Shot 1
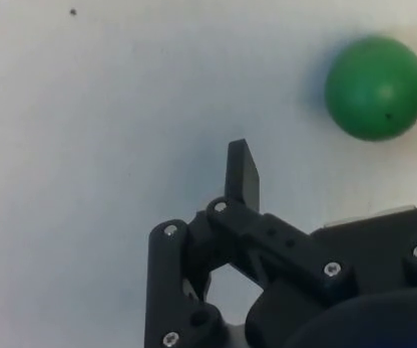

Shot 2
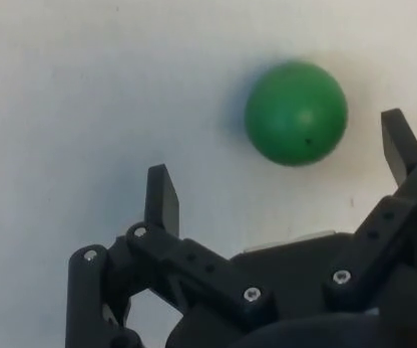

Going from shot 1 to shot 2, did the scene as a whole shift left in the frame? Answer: Yes.
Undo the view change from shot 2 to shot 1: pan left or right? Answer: Right.
